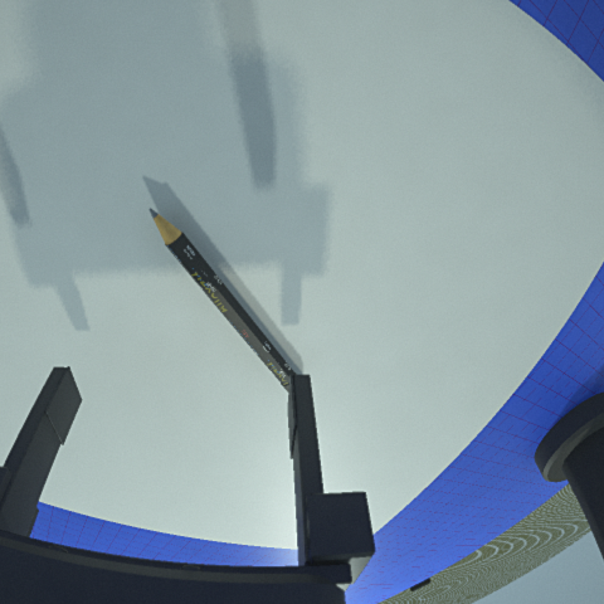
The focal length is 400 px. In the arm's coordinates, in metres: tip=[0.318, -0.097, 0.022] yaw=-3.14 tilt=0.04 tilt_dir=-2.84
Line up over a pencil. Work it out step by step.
Pencil: at (222, 298)
Where the gripper would land: (185, 340)
Gap right in the image ≈ 0.018 m
Gap up in the image ≈ 0.026 m
Image right, in the arm's axes = (cos(yaw), sin(yaw)) = (cos(-3.14), sin(-3.14)) = (-1.000, -0.002)
Image up, in the arm's axes = (-sin(yaw), cos(yaw)) = (0.002, -1.000)
Move = gap right × image right + gap up × image up = 0.018 × (-1.000, -0.002) + 0.026 × (0.002, -1.000) = (-0.018, -0.026) m
New position = tip + move = (0.318, -0.097) + (-0.018, -0.026) = (0.300, -0.123) m
Distance to move = √((-0.018)² + (-0.026)²) = 0.032 m
Lined up before moving (within 0.02 m)? 0.032 ≥ 0.02, so no
